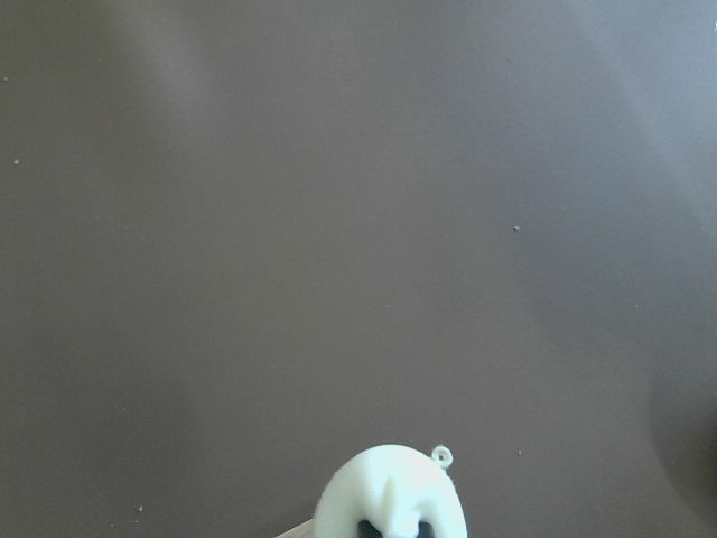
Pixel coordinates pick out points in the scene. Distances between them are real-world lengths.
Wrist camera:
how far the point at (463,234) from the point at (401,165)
6.2 cm.
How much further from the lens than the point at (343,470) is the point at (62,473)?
8.7 cm.
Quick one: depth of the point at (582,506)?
30.7 cm.
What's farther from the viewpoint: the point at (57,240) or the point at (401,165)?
The point at (401,165).
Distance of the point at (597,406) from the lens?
32.6 cm.
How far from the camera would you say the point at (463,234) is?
34.4 cm.
